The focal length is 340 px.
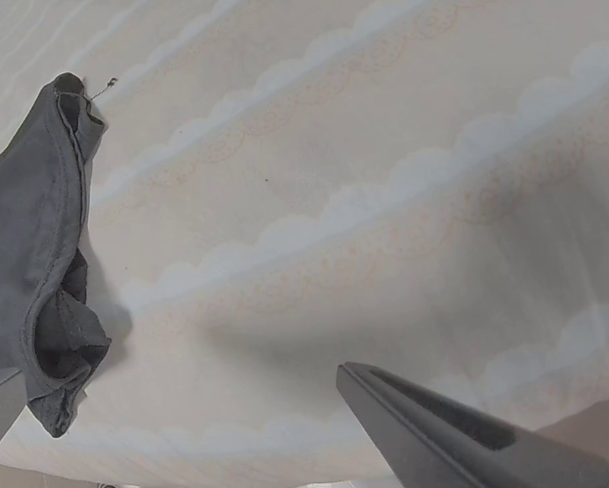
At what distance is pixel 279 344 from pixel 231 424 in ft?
0.141

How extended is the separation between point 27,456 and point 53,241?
18.0 centimetres

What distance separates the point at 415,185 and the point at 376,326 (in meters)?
0.052

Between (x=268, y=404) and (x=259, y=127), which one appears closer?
(x=268, y=404)

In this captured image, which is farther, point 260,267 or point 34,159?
point 34,159

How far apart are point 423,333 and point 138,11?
0.914 ft

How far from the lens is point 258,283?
0.145 meters

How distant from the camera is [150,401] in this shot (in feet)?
0.496

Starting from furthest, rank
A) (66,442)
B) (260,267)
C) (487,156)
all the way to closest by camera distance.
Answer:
(66,442) → (260,267) → (487,156)

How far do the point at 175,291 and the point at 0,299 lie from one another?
156 mm

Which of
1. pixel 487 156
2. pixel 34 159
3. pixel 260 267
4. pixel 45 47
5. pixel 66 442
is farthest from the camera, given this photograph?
pixel 45 47

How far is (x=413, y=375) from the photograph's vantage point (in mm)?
125

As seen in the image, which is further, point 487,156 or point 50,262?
point 50,262

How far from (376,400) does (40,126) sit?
0.858 ft

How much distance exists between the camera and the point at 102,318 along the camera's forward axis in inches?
6.54

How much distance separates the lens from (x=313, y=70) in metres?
0.155

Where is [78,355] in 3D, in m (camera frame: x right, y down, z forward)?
(-0.116, 0.065, 0.156)

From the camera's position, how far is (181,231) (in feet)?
0.532

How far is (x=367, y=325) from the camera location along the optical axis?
12.9cm

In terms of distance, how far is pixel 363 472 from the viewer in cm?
13.9

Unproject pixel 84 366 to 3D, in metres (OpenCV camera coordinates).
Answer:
(-0.110, 0.069, 0.153)

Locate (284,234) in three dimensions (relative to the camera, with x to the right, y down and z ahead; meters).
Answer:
(-0.008, -0.004, 0.146)

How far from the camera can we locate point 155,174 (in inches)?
6.89
